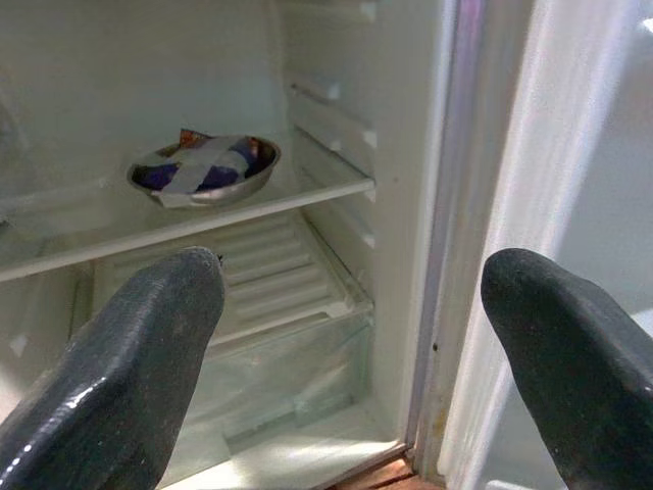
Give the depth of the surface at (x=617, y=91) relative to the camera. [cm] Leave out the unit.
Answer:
20.5
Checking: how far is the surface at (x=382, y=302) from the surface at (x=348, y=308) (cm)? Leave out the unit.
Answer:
4.4
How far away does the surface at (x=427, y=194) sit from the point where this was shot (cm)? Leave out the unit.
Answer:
38.2
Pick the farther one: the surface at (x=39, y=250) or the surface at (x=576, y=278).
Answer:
surface at (x=39, y=250)
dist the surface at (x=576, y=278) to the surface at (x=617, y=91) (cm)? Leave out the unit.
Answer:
18.1
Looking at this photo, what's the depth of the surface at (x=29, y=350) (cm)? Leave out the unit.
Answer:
40.7
